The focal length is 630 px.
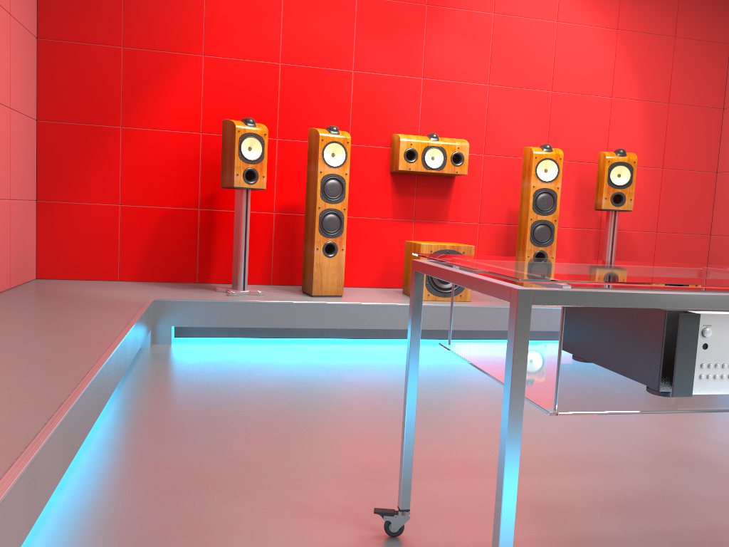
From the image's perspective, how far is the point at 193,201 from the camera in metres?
4.21

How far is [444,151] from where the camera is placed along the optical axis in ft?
14.1

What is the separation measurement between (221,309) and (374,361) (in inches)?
36.2

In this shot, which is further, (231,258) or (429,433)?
(231,258)

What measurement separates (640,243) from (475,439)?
11.0ft

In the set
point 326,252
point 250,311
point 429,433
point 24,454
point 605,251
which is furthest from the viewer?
point 605,251

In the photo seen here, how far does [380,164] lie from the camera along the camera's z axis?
4453 mm

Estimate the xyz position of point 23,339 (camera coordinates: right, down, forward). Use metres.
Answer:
(-1.25, 0.24, 2.33)

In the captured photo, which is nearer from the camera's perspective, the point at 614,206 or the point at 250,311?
the point at 250,311

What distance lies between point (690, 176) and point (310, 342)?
11.1ft

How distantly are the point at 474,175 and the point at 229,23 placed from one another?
198 cm

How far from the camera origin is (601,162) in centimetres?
438

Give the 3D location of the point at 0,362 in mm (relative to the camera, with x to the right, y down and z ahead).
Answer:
(-1144, 281, 1984)

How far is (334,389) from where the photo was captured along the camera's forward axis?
277 centimetres

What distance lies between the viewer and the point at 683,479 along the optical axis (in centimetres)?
198

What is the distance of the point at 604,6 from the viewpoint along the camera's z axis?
470 centimetres

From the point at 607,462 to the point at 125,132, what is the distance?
11.3 feet

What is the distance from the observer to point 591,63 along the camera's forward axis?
4.72m

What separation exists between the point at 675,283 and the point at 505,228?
12.3 ft

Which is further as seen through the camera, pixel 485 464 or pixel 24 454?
pixel 485 464

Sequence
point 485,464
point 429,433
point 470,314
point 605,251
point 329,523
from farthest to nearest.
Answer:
point 605,251, point 470,314, point 429,433, point 485,464, point 329,523

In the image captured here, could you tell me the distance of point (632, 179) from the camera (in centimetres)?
425

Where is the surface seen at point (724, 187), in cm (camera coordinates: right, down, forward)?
(284, -68, 497)
